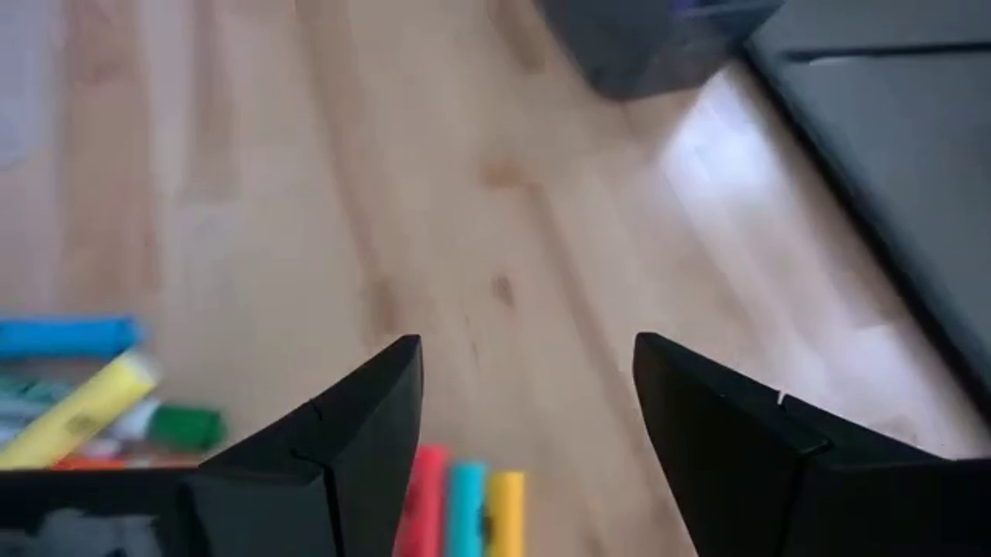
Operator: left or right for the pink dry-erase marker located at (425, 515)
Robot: Left
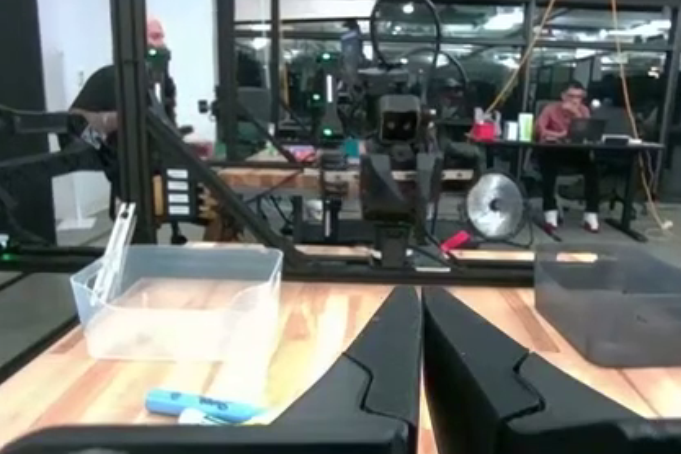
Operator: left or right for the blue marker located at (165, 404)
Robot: Left
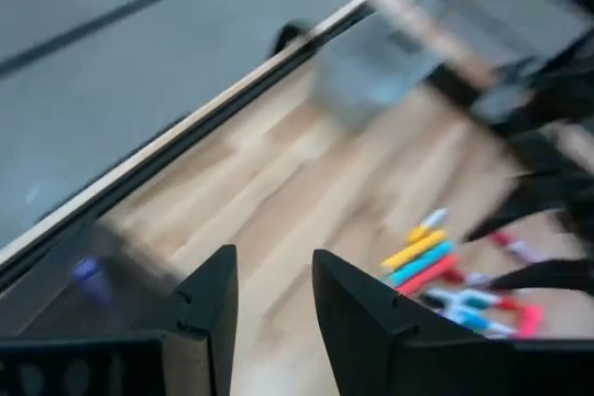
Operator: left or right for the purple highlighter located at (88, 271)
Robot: Left
